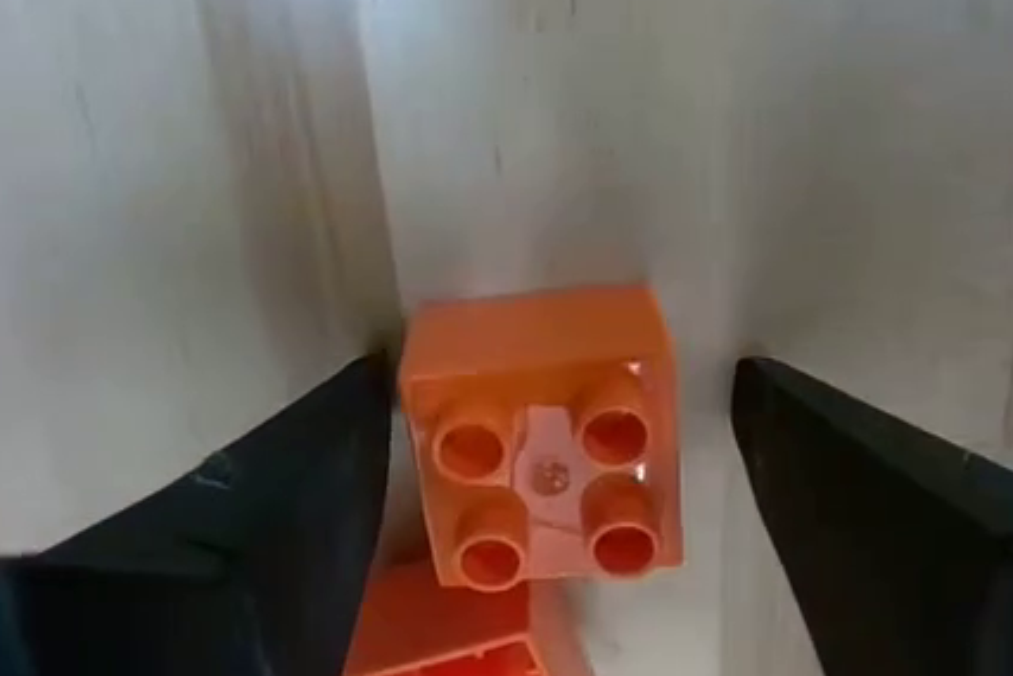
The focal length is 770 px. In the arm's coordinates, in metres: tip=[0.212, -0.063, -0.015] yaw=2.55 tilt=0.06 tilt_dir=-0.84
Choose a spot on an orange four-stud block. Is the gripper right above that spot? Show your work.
Orange four-stud block: at (539, 466)
Going straight down, the gripper lands at: (585, 395)
Error right in the image ~ -0.006 m
Error up in the image ~ 0.001 m
Image right, in the arm's axes = (cos(yaw), sin(yaw)) = (cos(2.55), sin(2.55)) = (-0.830, 0.558)
Image up, in the arm's axes = (-sin(yaw), cos(yaw)) = (-0.558, -0.830)
Move = error right * image right + error up * image up = -0.006 * (-0.830, 0.558) + 0.001 * (-0.558, -0.830) = (0.004, -0.004) m
Target = tip + move = (0.212, -0.063) + (0.004, -0.004) = (0.216, -0.067) m
Length of the move = sqrt(0.004**2 + (-0.004)**2) = 0.006 m
Lined up (within 0.02 m)? 0.006 < 0.02, so yes
